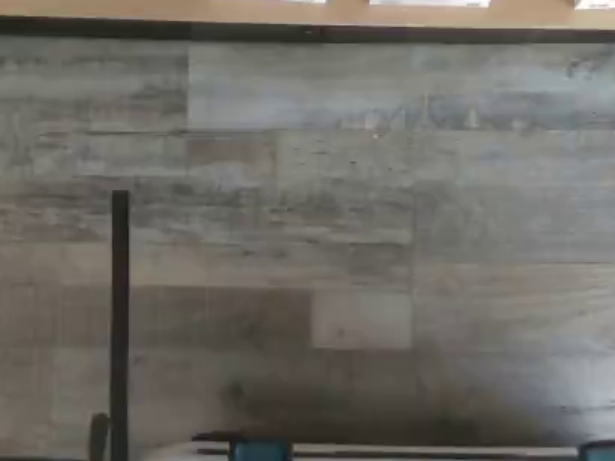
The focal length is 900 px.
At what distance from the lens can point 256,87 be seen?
98.6 centimetres

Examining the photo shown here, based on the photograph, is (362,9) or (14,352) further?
(14,352)

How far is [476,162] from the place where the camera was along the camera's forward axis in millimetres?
962

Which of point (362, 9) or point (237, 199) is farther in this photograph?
point (237, 199)

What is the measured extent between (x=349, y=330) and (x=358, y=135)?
209 millimetres

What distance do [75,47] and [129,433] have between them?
423 millimetres

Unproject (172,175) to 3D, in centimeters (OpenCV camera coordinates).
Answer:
(-14.6, -5.9, 98.2)

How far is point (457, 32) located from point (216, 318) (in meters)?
0.39

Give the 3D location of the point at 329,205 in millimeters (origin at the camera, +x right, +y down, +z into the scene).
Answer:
(24, -27, 968)

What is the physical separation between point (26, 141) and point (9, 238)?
0.352ft

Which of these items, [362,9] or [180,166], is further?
[180,166]

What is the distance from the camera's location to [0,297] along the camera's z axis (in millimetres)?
982

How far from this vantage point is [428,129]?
3.179 feet

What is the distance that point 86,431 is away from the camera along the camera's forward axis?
0.96 m

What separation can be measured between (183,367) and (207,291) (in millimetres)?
85

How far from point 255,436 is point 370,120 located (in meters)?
0.36

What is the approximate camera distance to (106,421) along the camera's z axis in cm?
96.3

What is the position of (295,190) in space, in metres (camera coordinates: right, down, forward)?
(-0.013, -0.043, 0.972)

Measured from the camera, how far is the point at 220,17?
36.18 inches

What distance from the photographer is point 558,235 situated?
95.0 centimetres

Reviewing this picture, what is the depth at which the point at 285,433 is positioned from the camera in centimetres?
94.9
